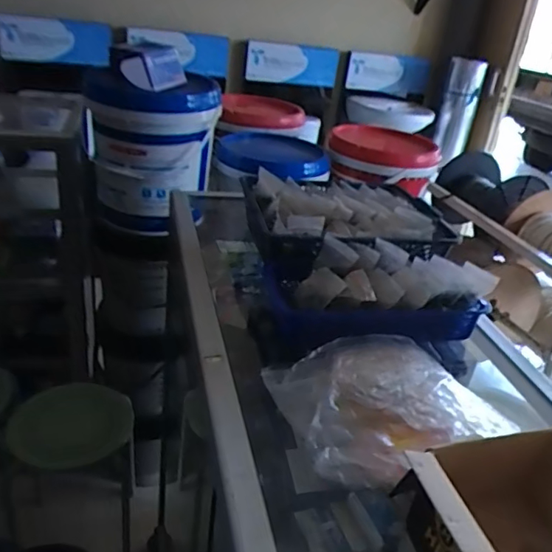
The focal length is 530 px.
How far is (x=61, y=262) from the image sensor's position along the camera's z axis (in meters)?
1.511

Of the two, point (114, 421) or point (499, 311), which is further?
point (499, 311)

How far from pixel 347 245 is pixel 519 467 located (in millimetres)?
350

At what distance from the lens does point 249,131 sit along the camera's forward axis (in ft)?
5.405

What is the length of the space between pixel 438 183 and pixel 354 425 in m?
1.794

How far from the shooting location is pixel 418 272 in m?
0.674

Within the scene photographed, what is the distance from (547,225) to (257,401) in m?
1.359

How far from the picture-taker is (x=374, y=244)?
2.343 feet

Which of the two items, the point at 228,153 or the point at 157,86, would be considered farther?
the point at 228,153

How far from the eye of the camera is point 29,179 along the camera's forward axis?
68.23 inches

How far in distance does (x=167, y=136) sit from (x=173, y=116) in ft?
0.157

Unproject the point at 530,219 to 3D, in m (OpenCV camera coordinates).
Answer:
(0.852, -0.189, 1.774)

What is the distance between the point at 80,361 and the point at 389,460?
137.1 centimetres

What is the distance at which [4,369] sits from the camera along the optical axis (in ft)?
5.207

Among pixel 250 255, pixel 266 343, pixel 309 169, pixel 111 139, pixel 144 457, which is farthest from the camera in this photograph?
pixel 144 457

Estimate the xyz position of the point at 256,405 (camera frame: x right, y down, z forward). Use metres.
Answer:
(-0.027, 0.181, 0.741)

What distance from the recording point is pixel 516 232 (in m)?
1.787

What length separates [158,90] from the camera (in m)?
1.248

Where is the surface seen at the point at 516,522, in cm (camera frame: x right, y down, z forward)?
(19.3, 19.8, 42.4)

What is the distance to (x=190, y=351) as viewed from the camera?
146.2 centimetres

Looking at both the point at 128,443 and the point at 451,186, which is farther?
the point at 451,186

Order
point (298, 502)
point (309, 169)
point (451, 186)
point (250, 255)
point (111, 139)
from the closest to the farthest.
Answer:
point (298, 502)
point (250, 255)
point (111, 139)
point (309, 169)
point (451, 186)

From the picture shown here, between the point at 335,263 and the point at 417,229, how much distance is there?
0.580 ft
